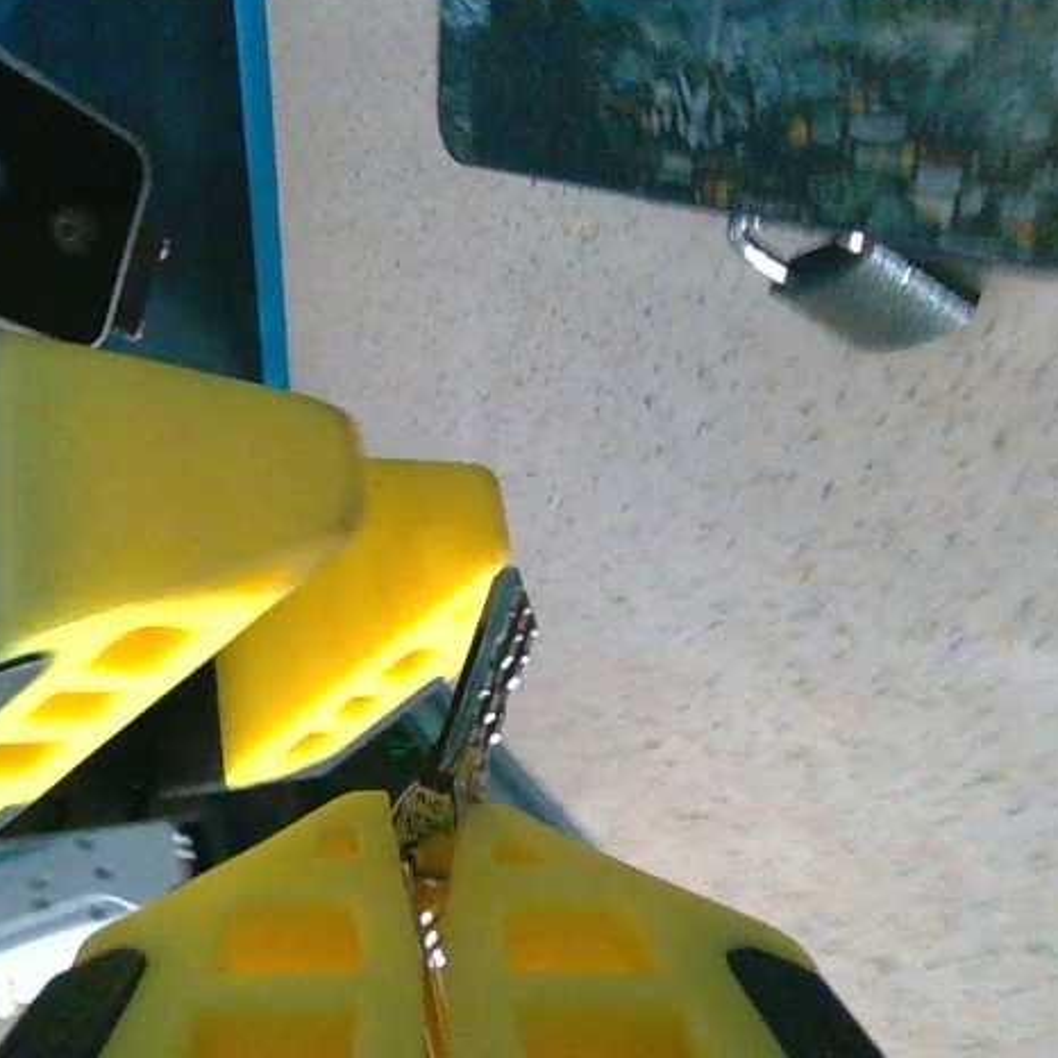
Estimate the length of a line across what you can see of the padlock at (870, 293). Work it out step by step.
Real span ≈ 5.1 cm
Opposite edges: (730, 241), (964, 328)
Apparent span = √((964 − 730)² + (328 − 241)²) = 250 px
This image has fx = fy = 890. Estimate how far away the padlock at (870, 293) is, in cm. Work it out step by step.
Depth = focal length × real span ÷ apparent span = 890 × 5.1 ÷ 250 = 18.2 cm
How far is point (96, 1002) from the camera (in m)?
0.057
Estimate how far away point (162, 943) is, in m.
0.064
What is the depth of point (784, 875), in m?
0.271
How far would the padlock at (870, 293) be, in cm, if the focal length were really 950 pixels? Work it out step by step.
Depth = focal length × real span ÷ apparent span = 950 × 5.1 ÷ 250 = 19.4 cm
